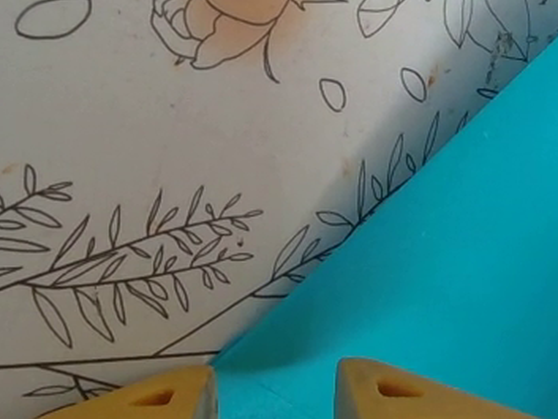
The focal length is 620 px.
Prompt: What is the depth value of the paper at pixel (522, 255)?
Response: That's 12.2 centimetres.

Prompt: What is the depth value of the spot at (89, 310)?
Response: That's 8.1 centimetres.

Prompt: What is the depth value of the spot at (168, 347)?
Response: That's 9.0 centimetres.

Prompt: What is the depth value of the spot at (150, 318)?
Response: That's 8.6 centimetres.

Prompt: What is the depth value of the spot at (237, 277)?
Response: That's 9.2 centimetres.

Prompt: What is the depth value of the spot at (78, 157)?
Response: That's 7.2 centimetres.

